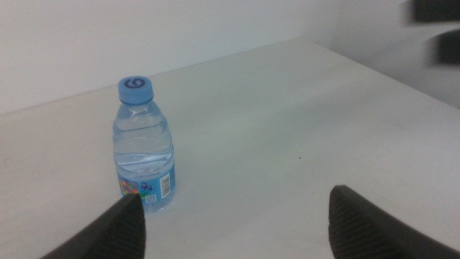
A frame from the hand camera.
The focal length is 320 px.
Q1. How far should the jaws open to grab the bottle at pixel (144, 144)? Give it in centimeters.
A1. 6 cm.

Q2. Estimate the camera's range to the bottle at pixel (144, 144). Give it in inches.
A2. 13 in.

